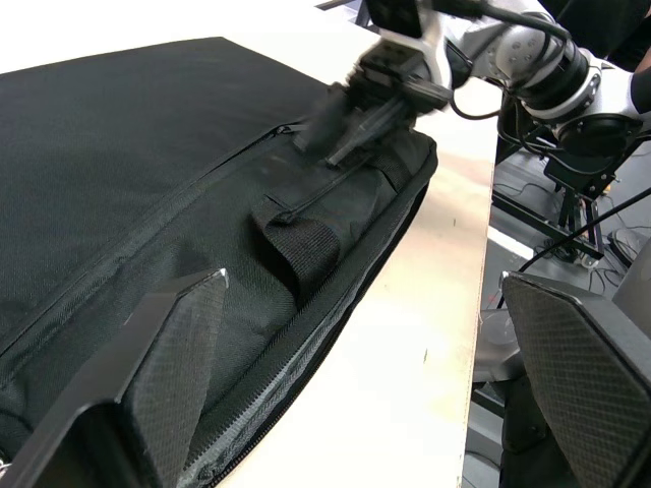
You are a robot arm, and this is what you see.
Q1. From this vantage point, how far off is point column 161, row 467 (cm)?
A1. 6.5 centimetres

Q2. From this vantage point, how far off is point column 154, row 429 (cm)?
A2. 6.2 centimetres

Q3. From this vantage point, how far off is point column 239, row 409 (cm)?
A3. 16.4 centimetres

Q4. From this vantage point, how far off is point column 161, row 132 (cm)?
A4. 30.0 centimetres

